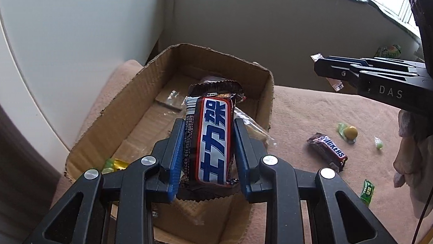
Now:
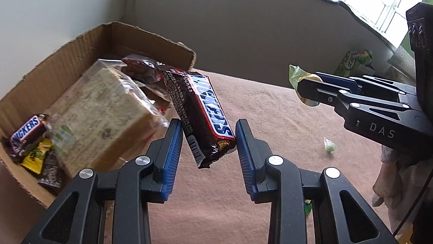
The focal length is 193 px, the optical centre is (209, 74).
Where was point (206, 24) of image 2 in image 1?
[248, 33]
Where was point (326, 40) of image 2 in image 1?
[358, 40]
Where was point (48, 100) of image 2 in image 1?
[126, 130]
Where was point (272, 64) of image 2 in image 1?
[310, 67]
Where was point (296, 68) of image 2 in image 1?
moved
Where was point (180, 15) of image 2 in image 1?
[222, 26]
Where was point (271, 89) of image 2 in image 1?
[327, 96]
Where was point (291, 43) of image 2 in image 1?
[327, 45]
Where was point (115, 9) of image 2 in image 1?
[157, 24]
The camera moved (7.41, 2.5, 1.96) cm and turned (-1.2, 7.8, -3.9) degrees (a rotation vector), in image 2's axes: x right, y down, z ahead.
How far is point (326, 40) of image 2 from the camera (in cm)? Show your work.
Same point in image 1: (358, 40)
Lens distortion: too large to triangulate
Depth by eye ≈ 79.9 cm
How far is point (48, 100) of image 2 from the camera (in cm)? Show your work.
Same point in image 1: (126, 130)
Lens distortion: too large to triangulate
Depth by eye ≈ 19.1 cm
